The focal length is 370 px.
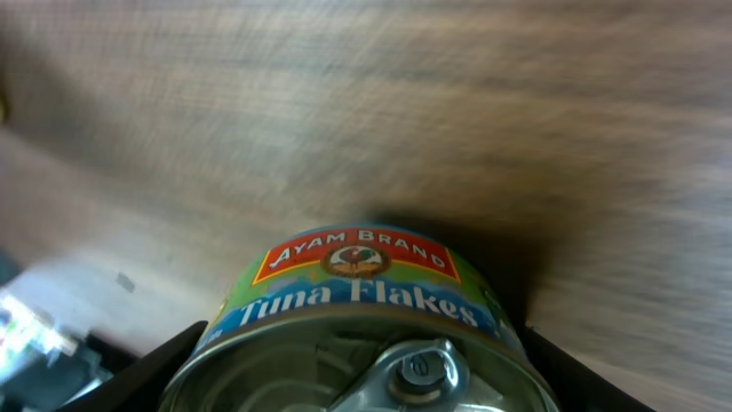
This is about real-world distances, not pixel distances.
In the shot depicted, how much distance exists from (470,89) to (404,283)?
34 millimetres

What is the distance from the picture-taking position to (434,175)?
0.074m

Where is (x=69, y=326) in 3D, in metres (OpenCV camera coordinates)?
(-0.361, 0.150, 0.452)

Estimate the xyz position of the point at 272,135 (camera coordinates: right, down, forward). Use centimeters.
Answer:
(-2.1, -1.6, 8.6)

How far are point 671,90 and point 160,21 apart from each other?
93mm

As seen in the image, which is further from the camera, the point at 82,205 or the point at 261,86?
the point at 82,205

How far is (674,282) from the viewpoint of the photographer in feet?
0.217

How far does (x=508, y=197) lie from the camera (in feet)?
0.229

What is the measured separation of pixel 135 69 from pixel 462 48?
8.1cm

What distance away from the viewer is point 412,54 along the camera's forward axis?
0.060 m

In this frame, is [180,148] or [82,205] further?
[82,205]

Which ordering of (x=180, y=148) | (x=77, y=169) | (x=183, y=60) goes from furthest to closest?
(x=77, y=169) → (x=180, y=148) → (x=183, y=60)

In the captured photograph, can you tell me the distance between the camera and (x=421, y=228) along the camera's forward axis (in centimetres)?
8.5

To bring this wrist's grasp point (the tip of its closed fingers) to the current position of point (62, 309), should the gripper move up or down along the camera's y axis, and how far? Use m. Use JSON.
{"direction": "down", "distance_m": 0.077}

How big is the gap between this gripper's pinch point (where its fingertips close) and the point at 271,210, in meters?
0.043

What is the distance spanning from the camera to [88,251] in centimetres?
21.1

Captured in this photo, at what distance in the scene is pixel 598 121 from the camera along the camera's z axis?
2.16 inches

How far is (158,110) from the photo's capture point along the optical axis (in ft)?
0.324

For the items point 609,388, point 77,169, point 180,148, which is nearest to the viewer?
point 609,388

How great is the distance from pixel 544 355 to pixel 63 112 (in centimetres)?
15.6

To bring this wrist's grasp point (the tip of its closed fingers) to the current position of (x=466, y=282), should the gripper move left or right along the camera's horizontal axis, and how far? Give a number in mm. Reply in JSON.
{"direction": "right", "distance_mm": 21}

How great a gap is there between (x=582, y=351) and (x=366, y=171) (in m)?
0.067

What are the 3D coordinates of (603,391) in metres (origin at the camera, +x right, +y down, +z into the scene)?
(0.040, 0.031, 0.061)

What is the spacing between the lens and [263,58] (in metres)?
0.074

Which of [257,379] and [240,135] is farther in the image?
[240,135]

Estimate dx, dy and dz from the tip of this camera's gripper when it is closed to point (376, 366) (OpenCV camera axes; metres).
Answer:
(0.003, -0.007, -0.032)

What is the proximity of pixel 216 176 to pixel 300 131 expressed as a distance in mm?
39
